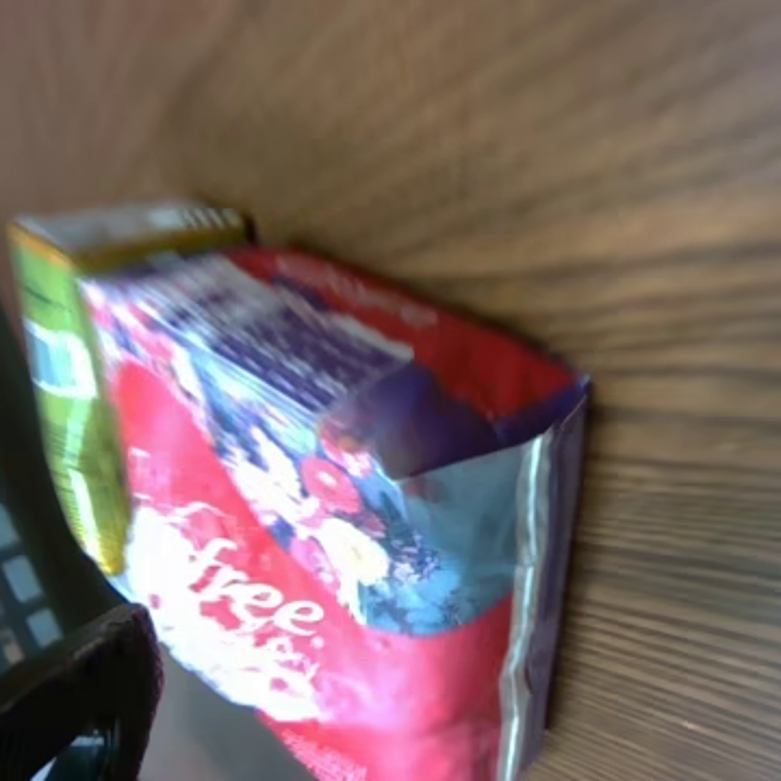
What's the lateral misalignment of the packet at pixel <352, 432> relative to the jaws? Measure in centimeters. 2.1 centimeters to the left, roughly.
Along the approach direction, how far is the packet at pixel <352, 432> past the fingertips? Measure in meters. Estimated 0.036 meters.
